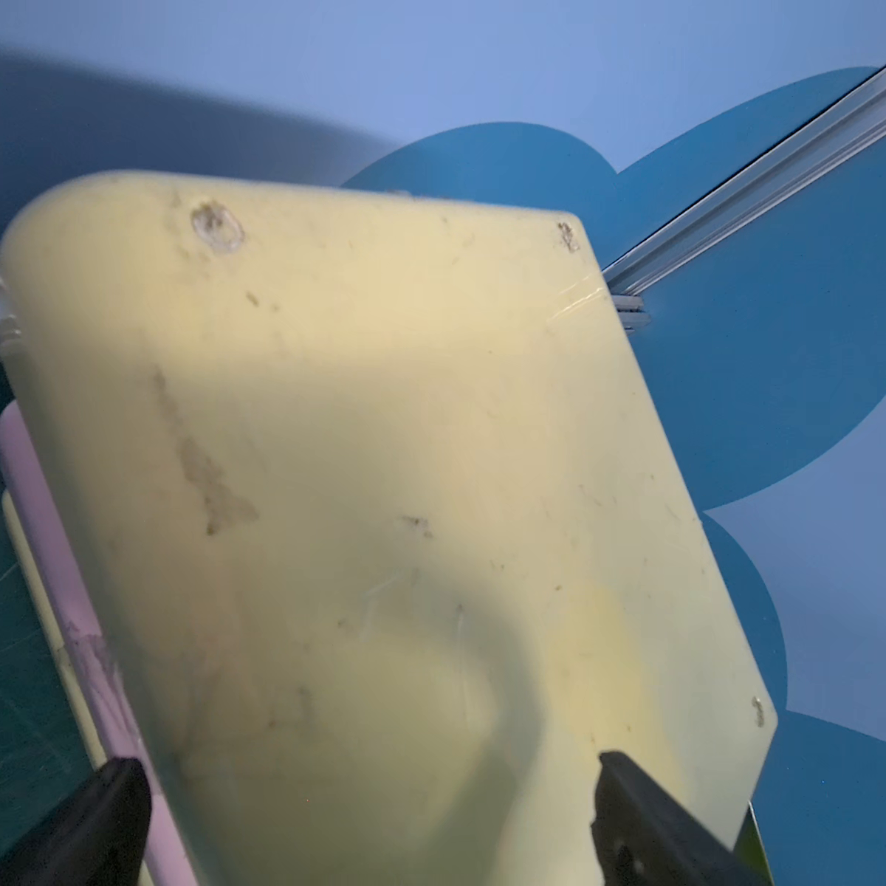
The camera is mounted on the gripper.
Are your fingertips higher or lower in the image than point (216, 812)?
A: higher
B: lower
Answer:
A
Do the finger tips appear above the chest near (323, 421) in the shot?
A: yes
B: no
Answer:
B
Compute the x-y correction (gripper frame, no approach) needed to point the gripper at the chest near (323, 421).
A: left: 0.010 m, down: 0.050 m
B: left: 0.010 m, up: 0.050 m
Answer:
B
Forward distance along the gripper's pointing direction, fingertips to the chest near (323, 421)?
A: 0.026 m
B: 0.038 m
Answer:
A
